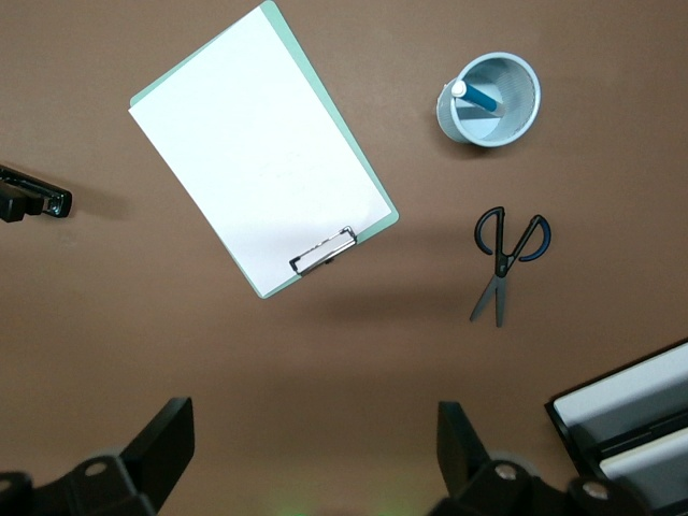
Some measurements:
Estimate the camera's range to pixel column 389, row 226. Answer in millimeters.
Answer:
548
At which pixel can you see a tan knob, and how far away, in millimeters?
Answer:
tan knob not found
Point to a blue marker, then give the depth in millimeters.
Answer:
column 481, row 97, 442 mm
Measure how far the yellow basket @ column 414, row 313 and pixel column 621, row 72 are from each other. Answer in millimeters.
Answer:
not found
